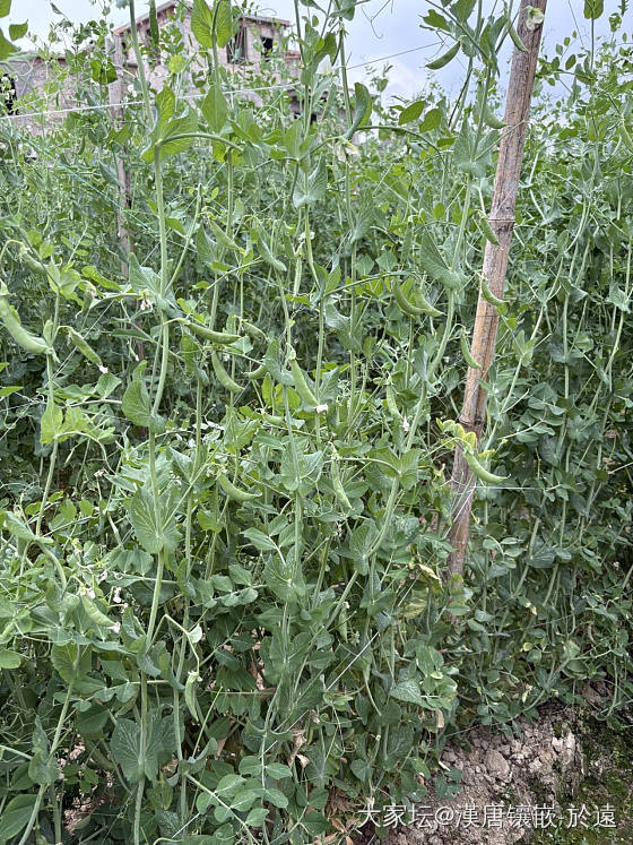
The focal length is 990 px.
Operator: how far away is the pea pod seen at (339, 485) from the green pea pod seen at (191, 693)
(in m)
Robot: About 0.36 meters apart.
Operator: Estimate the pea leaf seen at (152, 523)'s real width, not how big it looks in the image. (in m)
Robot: 0.05 meters or so.
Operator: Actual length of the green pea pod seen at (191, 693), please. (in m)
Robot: Probably 0.07 meters.
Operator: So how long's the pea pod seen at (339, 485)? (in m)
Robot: I make the pea pod seen at (339, 485) about 0.08 meters.
